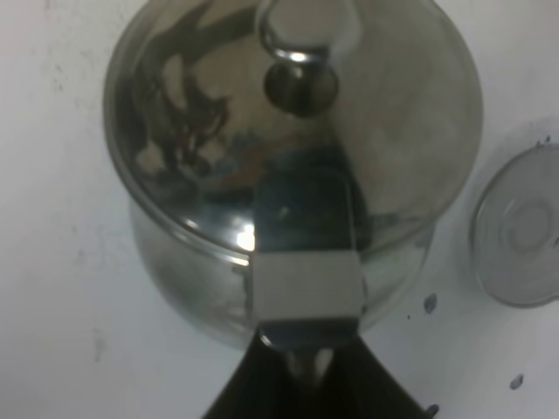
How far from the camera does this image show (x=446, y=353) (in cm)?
30.9

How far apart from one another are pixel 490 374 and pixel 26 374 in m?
0.20

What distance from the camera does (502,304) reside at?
31.2 centimetres

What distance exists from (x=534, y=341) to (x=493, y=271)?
0.06 m

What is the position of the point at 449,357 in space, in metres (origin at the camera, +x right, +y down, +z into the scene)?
(0.097, 0.085, 0.310)

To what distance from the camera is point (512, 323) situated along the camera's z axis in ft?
1.04

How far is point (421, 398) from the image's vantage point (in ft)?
1.02

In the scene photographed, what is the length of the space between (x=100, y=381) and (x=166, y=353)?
16.3 cm

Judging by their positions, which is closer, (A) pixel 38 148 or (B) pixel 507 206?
(A) pixel 38 148

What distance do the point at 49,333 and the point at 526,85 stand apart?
0.26 m

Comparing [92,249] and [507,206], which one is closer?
[92,249]

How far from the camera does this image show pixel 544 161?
29.2cm

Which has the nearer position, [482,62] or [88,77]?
[88,77]

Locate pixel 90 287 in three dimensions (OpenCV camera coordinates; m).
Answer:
(-0.084, 0.034, 0.234)

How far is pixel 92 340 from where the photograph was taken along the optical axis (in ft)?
0.79

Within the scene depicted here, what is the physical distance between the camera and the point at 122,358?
0.341 feet

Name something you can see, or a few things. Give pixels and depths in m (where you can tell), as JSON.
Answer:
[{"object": "handle", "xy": [309, 18]}, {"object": "bare saucer", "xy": [515, 236], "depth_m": 0.301}, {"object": "lid", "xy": [297, 114]}]

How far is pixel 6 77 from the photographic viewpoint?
206 millimetres
